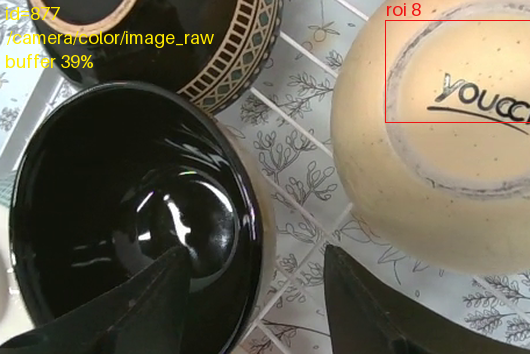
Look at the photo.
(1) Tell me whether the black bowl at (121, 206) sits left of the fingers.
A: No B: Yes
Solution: B: Yes
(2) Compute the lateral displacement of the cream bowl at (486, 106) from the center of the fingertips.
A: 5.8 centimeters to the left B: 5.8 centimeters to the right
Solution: B: 5.8 centimeters to the right
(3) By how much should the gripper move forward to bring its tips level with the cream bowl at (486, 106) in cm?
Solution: 0.9 centimeters
